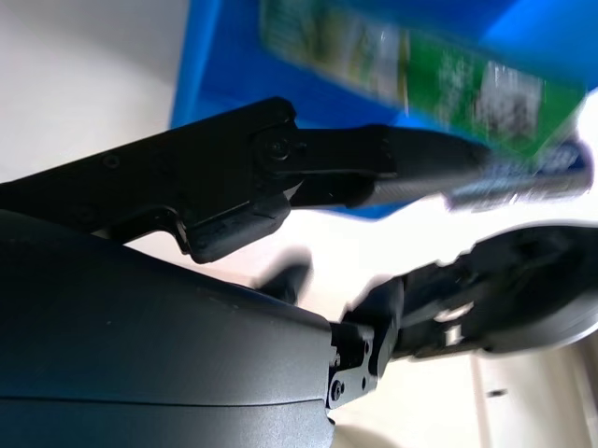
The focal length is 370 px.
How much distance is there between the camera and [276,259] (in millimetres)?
547

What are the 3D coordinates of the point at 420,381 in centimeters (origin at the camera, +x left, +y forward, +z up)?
(-30.9, 99.0, -42.4)

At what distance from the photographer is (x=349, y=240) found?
48.7 centimetres

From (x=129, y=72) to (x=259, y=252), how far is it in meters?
0.32

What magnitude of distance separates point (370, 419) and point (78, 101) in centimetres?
84.9

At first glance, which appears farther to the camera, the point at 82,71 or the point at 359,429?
the point at 359,429

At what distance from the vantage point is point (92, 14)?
0.20 metres

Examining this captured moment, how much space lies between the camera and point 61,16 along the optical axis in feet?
0.66

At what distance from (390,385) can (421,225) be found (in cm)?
61.3

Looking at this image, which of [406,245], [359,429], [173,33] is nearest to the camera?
[173,33]

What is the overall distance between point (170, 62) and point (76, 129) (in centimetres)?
11.4

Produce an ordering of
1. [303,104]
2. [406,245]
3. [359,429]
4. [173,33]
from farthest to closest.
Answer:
1. [359,429]
2. [406,245]
3. [303,104]
4. [173,33]

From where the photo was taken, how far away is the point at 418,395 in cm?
96.8

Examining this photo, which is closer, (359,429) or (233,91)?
(233,91)

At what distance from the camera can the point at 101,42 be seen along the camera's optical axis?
21.4 centimetres

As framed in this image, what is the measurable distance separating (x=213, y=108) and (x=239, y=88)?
0.03 m

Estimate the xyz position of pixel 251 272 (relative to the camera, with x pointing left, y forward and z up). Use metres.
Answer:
(0.090, 0.600, -0.077)

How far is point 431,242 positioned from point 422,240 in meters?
0.02

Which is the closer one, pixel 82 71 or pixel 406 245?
pixel 82 71

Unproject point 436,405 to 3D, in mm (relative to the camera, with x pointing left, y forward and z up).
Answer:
(-359, 1006, -499)

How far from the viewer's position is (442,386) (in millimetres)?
1046

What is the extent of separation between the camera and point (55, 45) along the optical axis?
216 mm

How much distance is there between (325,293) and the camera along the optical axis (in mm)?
717
